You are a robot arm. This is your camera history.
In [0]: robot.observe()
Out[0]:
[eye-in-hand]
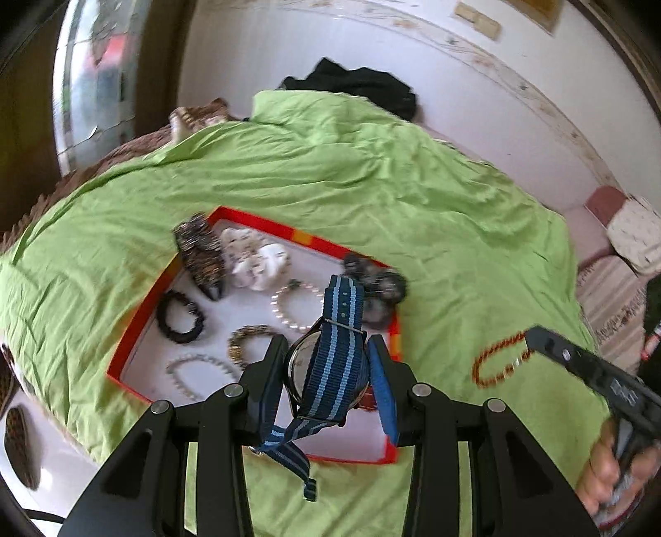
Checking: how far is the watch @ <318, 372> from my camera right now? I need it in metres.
0.100
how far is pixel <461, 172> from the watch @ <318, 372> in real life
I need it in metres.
0.653
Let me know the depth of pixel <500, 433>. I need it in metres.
0.051
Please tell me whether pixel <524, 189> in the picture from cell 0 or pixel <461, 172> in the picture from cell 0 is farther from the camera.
pixel <524, 189> in the picture from cell 0
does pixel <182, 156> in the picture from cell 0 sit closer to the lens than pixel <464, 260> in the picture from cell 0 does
Yes.
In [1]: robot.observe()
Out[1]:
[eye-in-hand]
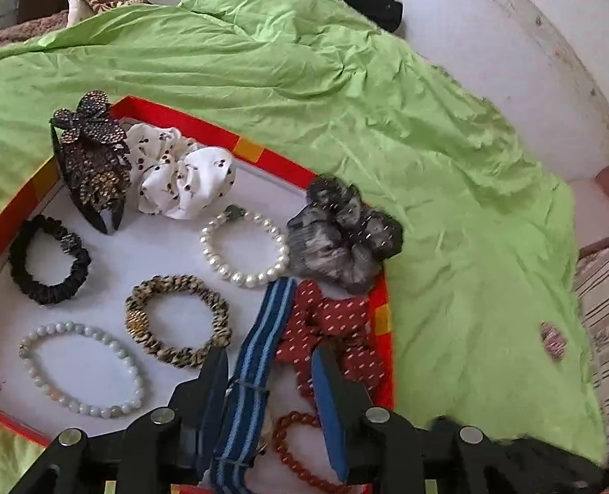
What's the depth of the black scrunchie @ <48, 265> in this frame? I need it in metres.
0.137
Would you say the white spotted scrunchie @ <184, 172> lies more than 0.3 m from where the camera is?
No.
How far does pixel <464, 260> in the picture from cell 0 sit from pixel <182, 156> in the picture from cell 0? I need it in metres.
0.638
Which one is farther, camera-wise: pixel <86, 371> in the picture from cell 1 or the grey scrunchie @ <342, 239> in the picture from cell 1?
grey scrunchie @ <342, 239> in the picture from cell 1
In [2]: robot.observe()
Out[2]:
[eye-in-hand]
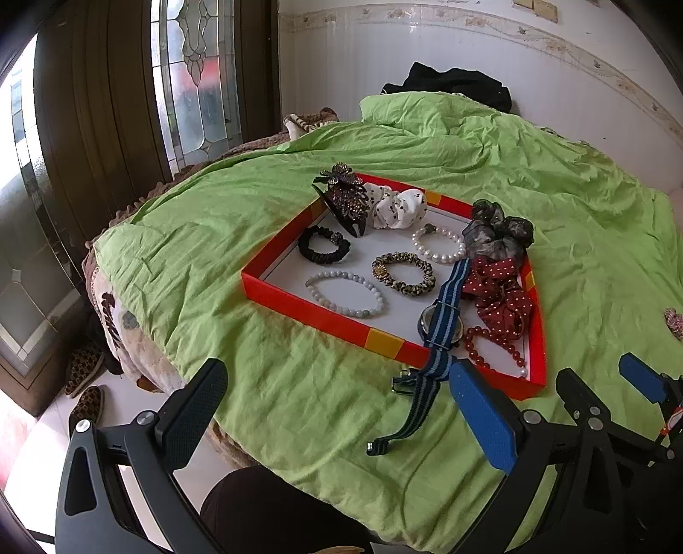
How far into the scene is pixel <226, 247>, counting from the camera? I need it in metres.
0.264
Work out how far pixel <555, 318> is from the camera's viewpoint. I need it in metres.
0.224
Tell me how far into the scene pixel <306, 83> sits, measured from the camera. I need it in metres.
0.933
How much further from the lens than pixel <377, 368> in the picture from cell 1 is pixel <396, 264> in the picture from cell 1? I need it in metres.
0.135
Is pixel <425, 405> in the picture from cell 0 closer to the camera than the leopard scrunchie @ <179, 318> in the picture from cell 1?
Yes.
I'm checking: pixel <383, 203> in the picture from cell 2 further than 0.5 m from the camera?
No.
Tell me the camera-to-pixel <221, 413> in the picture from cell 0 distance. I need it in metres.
0.064
